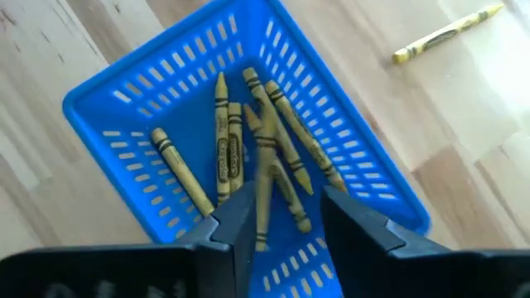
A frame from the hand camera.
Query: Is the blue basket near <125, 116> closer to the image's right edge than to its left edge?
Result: no
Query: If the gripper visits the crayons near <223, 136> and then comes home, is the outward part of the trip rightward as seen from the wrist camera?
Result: no
